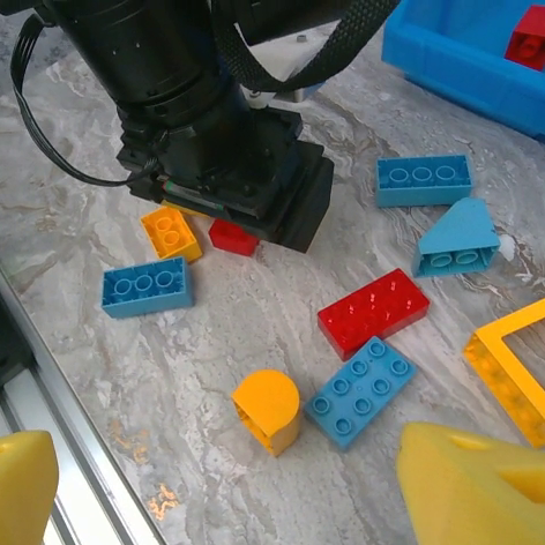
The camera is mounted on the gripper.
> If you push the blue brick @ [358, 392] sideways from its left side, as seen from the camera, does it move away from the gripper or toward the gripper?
Away from the gripper
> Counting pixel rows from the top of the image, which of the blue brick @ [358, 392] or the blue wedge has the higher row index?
The blue brick
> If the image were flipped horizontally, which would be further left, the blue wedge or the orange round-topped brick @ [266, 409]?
The blue wedge
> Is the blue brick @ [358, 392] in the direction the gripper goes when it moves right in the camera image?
Yes
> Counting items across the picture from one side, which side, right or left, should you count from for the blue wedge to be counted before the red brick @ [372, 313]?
Right
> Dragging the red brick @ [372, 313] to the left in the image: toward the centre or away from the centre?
Toward the centre
